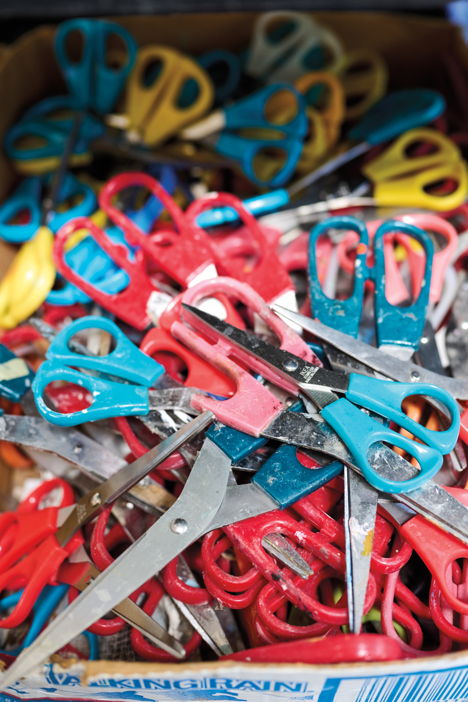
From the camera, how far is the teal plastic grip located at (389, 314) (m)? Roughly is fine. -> 0.35 m
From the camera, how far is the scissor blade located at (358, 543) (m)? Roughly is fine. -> 0.29 m
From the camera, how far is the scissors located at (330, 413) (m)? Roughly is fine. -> 0.31 m
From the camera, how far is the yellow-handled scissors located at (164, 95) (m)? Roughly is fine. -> 0.47 m
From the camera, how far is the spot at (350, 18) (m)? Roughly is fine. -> 0.48 m
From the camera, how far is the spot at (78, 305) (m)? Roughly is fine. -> 0.41 m
